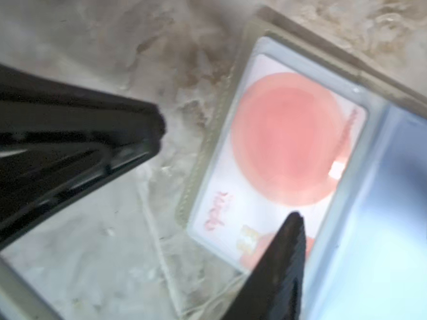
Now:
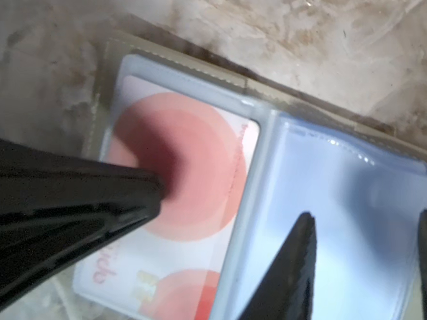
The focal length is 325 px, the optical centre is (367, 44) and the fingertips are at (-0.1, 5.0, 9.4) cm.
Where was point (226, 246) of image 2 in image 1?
[323, 215]
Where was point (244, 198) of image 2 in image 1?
[346, 175]
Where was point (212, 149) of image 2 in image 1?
[321, 128]
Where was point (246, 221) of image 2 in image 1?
[346, 196]
